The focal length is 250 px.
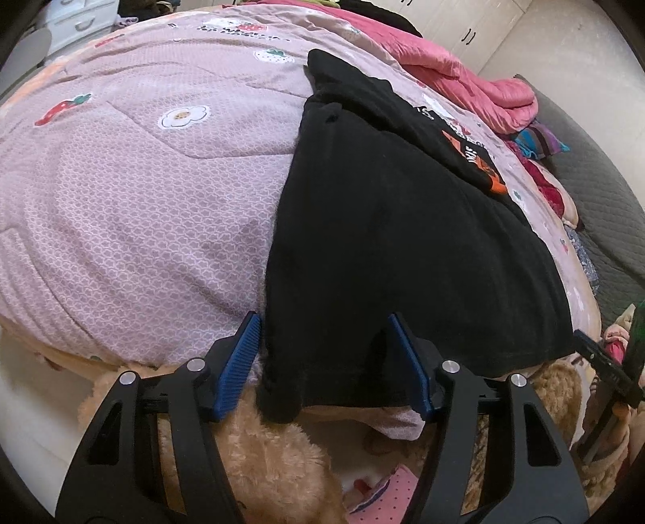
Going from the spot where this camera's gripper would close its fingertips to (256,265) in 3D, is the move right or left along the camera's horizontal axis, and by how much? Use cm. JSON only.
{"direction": "left", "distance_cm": 3.0}

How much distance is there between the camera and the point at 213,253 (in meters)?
0.104

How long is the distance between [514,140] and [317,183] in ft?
5.465

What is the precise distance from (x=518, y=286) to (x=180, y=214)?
271 mm

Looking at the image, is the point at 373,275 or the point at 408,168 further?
the point at 408,168

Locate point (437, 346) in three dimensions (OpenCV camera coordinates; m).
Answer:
(0.064, 0.050, 0.121)

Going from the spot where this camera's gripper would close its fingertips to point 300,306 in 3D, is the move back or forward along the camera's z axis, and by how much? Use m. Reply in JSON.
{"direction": "back", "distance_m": 0.024}

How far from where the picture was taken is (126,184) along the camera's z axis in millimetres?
97

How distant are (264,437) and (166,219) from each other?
4.35 inches

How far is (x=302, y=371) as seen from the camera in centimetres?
9.6

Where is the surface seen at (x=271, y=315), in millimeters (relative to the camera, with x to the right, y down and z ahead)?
(-22, 26, 103)

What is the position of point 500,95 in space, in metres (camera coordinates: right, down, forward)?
(1.105, -0.999, 0.990)

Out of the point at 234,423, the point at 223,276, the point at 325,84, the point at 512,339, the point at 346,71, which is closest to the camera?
the point at 234,423

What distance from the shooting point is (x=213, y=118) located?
0.141m

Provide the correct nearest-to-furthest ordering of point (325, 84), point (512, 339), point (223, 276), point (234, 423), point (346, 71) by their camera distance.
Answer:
point (234, 423) → point (223, 276) → point (512, 339) → point (325, 84) → point (346, 71)

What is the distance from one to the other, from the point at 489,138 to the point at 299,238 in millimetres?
971

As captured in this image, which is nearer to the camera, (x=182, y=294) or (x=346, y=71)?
(x=182, y=294)

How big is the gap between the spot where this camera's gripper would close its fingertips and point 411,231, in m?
0.075

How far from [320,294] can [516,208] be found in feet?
1.349

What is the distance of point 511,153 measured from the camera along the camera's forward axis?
0.694 m

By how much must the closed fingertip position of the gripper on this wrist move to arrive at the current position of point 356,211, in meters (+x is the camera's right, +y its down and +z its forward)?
(0.019, -0.059, 0.003)

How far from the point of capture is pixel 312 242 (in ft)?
0.390

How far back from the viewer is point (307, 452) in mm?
100

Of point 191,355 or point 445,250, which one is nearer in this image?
point 191,355

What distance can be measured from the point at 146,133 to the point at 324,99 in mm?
171

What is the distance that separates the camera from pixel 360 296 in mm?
116

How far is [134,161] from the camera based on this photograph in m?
0.104
